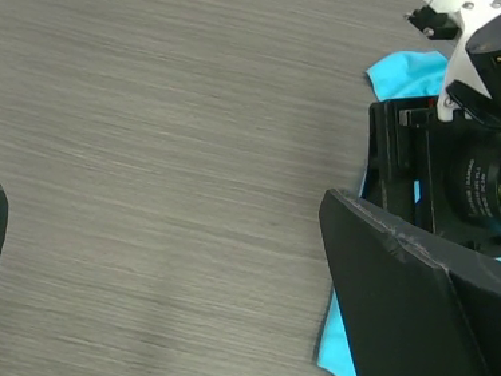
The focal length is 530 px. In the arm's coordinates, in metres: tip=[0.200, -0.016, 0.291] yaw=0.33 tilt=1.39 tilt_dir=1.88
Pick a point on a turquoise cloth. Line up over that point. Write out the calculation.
Turquoise cloth: pixel (403, 75)
Going straight down, the gripper lands at: (145, 347)
Gap right in the image: about 0.248 m
Gap up in the image: about 0.250 m
Image right, in the arm's axes = (cos(yaw), sin(yaw)) = (cos(0.33), sin(0.33)) = (0.946, 0.324)
Image up, in the arm's axes = (-sin(yaw), cos(yaw)) = (-0.324, 0.946)
Move = gap right * image right + gap up * image up = 0.248 * (0.946, 0.324) + 0.250 * (-0.324, 0.946) = (0.154, 0.317) m
Goal = tip + move = (0.200, -0.016) + (0.154, 0.317) = (0.354, 0.301) m
Distance to move = sqrt(0.154^2 + 0.317^2) = 0.352 m
Already lined up (within 0.02 m)? 0.352 >= 0.02, so no
